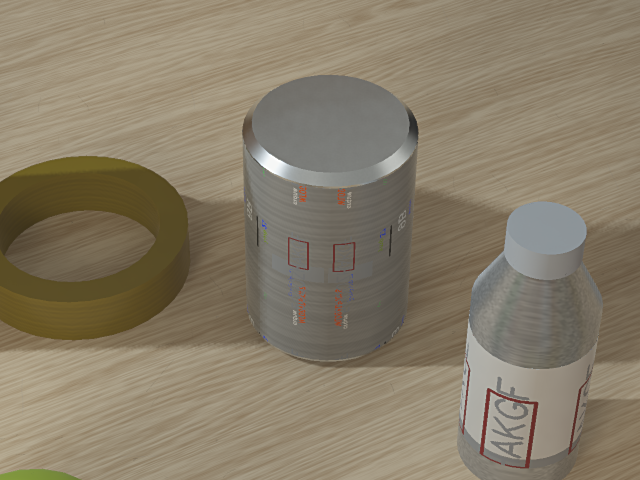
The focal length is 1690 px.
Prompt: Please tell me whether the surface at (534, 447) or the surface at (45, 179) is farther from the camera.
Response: The surface at (45, 179).

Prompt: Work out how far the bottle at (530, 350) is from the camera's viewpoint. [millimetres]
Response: 644 mm.

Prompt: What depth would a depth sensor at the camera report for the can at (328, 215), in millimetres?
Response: 690 mm.

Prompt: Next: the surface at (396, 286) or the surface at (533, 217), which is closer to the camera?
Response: The surface at (533, 217).

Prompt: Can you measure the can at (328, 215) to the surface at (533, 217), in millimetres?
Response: 92 mm.

